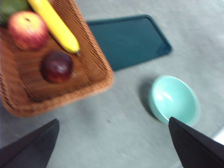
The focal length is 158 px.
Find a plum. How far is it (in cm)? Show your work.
Location: (57, 66)
Opposite edges: (55, 82), (57, 50)
Size in the image = sqrt((57 - 55)^2 + (82 - 50)^2) = 32 px
Physical size ≈ 6.0 cm
Depth = focal length * physical size / size in the image = 158 * 6.0 / 32 = 29.6 cm
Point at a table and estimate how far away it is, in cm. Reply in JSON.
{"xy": [105, 140], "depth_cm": 32.8}
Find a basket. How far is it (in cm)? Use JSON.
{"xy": [101, 72], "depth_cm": 33.8}
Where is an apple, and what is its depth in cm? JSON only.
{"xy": [27, 29], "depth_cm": 29.3}
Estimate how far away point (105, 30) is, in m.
0.457
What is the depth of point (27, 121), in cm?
29.6
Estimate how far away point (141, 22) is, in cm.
52.9
